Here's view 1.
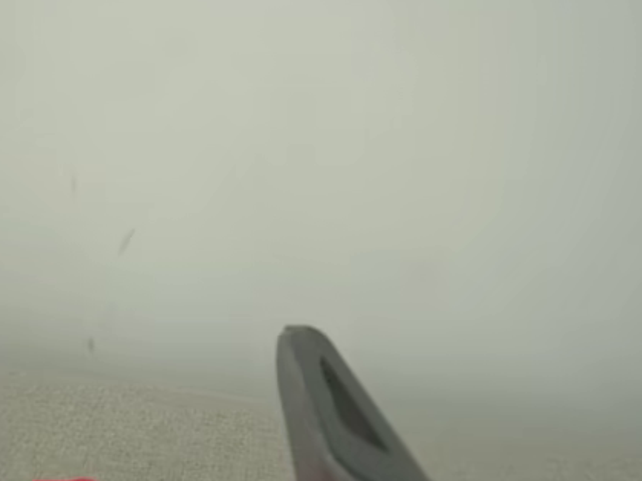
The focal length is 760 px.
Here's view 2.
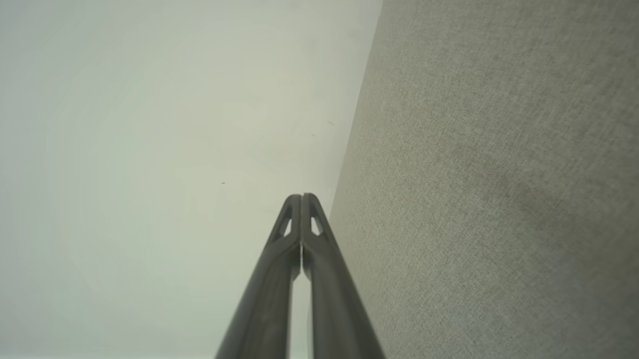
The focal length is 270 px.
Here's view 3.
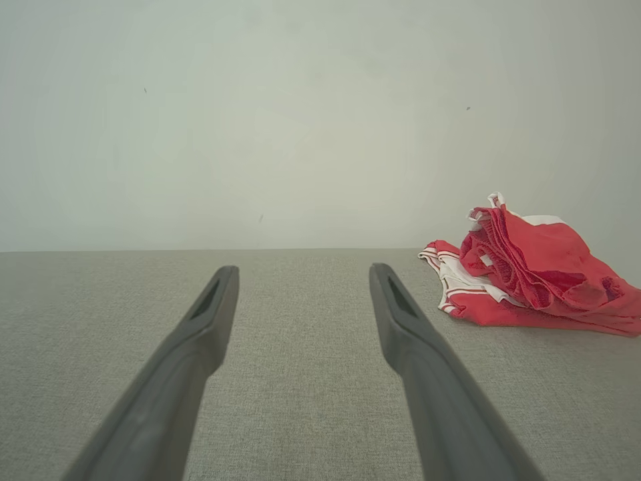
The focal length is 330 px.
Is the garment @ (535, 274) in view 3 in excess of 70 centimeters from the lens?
No
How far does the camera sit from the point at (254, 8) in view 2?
Approx. 46.6 centimeters
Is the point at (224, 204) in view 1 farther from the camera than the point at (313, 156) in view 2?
No
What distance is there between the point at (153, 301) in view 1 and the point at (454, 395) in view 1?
Approx. 21.0 centimeters
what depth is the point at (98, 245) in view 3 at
Approx. 70.3 centimeters
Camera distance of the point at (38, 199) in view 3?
Approx. 66.4 centimeters
